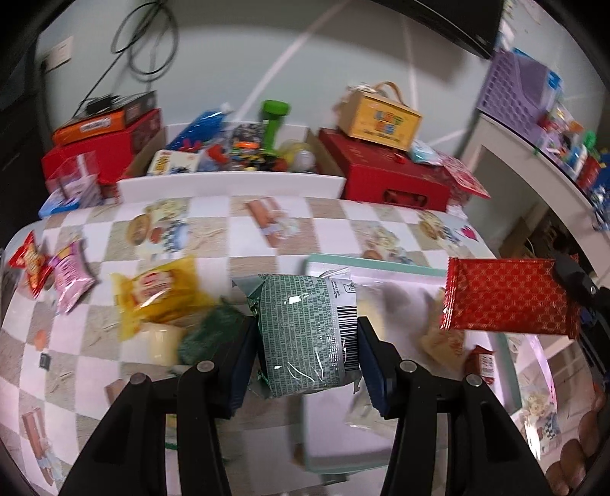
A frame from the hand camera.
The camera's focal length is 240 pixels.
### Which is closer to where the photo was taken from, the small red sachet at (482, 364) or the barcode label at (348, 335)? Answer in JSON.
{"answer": "barcode label"}

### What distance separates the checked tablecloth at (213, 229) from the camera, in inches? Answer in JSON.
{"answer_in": 12}

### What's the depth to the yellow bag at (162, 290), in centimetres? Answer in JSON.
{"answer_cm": 19}

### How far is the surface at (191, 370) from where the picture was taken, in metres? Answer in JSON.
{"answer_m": 0.07}

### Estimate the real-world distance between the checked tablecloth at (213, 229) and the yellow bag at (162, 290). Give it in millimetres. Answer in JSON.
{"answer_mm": 129}

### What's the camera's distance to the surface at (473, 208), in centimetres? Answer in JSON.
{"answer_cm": 101}

